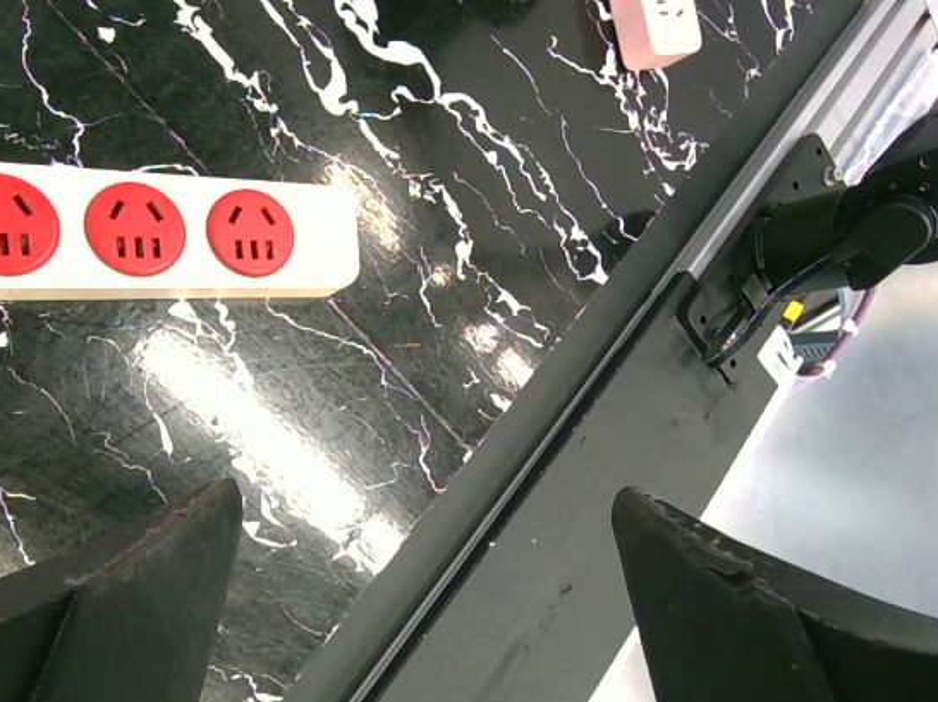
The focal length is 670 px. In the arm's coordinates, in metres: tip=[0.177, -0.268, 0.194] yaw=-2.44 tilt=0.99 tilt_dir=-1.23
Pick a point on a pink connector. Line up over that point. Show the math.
Pink connector: at (658, 30)
Spot straight below the gripper: (244, 468)
Error right in the image ≈ 0.225 m
Error up in the image ≈ 0.259 m
Image right, in the arm's axes = (cos(yaw), sin(yaw)) = (cos(-2.44), sin(-2.44)) = (-0.764, -0.645)
Image up, in the arm's axes = (-sin(yaw), cos(yaw)) = (0.645, -0.764)
Move = error right * image right + error up * image up = 0.225 * (-0.764, -0.645) + 0.259 * (0.645, -0.764) = (-0.005, -0.343) m
New position = tip + move = (0.177, -0.268) + (-0.005, -0.343) = (0.172, -0.611) m
Distance to move = sqrt((-0.005)^2 + (-0.343)^2) = 0.343 m
Lined up to begin with (within 0.02 m)? 0.343 >= 0.02, so no
